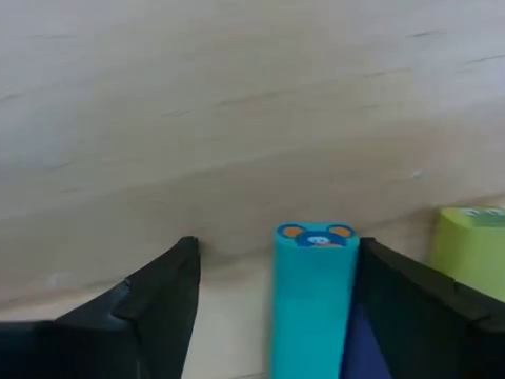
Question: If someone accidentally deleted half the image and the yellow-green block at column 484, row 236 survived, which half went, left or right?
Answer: left

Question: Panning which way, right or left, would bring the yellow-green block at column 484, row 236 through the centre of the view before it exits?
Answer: right

